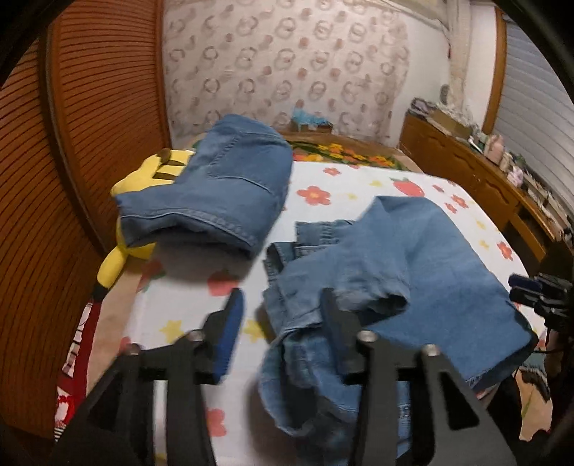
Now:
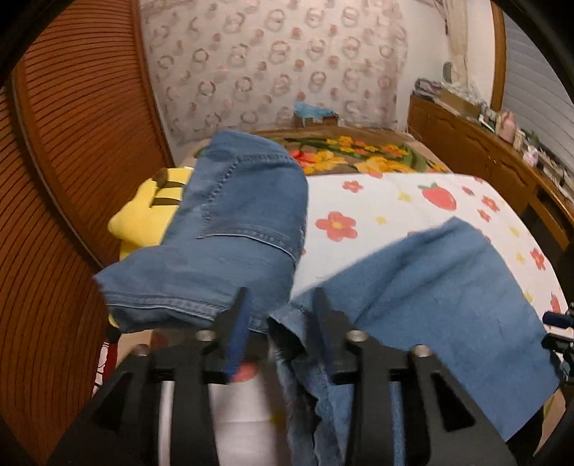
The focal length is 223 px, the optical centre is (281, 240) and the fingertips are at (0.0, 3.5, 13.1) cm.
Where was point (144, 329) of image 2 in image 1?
[147, 243]
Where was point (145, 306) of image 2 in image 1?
[155, 216]
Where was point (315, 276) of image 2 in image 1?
[292, 224]
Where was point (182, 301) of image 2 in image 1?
[188, 210]
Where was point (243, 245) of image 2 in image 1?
[240, 183]
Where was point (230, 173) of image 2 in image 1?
[233, 144]
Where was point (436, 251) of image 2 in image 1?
[395, 219]
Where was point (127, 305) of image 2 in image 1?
[140, 216]
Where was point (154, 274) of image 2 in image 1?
[166, 196]
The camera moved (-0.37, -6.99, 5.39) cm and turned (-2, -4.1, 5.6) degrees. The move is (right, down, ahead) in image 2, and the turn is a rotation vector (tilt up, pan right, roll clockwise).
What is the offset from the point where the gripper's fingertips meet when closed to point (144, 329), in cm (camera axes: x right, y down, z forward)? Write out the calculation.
Match in image 1: (147, 243)
Lens distortion: too large to triangulate
Estimated depth ≈ 15.3 cm
Right of the camera ≈ -11.8 cm
Down from the camera ≈ 7.7 cm
Offset = (right, down, depth) - fingertips = (-11.8, 7.7, 15.3) - (0.0, 3.5, 13.1) = (-11.8, 4.2, 2.2) cm
Between the fingers? no
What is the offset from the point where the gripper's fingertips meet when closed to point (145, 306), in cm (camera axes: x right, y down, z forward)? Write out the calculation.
Match in image 1: (155, 216)
Lens distortion: too large to triangulate
Estimated depth ≈ 14.3 cm
Right of the camera ≈ -10.6 cm
Down from the camera ≈ 5.1 cm
Offset = (right, down, depth) - fingertips = (-10.6, 5.1, 14.3) - (0.0, 3.5, 13.1) = (-10.6, 1.6, 1.2) cm
Between the fingers? no
